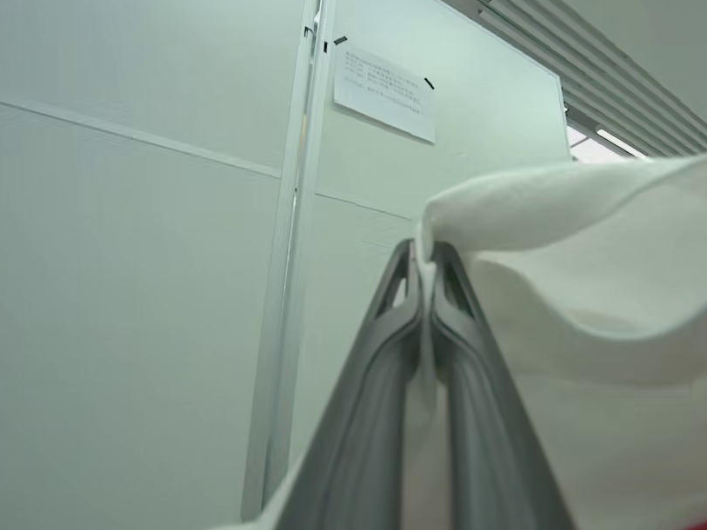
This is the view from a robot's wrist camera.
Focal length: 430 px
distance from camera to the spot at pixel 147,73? approximately 0.742 meters
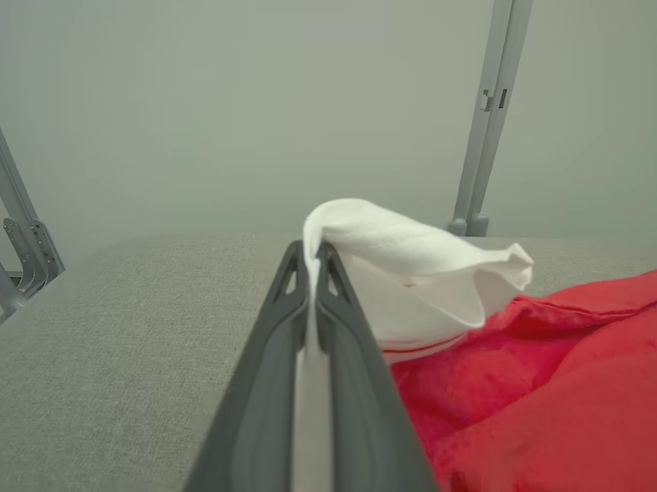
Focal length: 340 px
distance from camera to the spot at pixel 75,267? approximately 0.380 meters
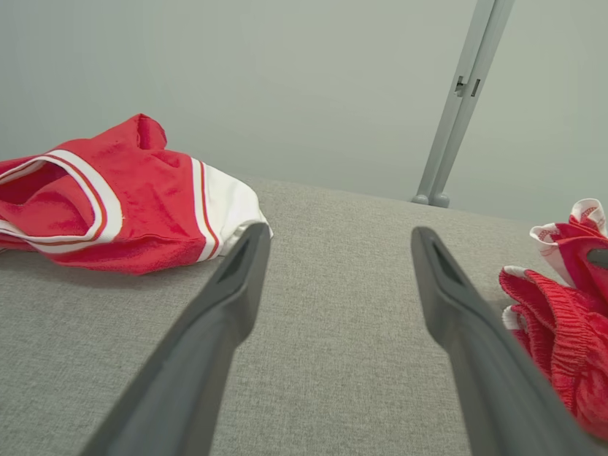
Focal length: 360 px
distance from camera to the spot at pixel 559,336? approximately 0.207 meters
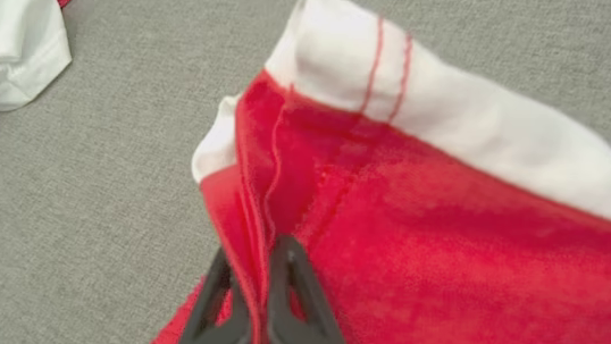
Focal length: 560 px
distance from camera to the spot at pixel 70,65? approximately 0.307 meters
